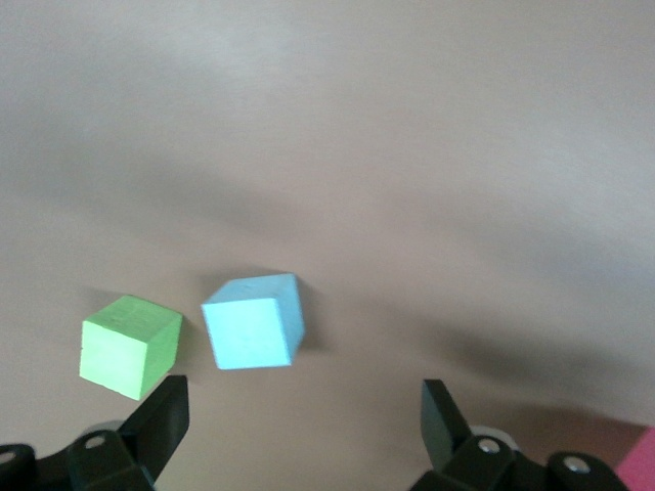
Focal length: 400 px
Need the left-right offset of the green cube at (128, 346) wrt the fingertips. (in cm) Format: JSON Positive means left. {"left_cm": 16.1}
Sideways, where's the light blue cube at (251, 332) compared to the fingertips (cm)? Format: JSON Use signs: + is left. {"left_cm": 5.3}
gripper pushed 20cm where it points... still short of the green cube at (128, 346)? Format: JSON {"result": false}
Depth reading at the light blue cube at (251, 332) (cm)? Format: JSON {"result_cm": 31.3}
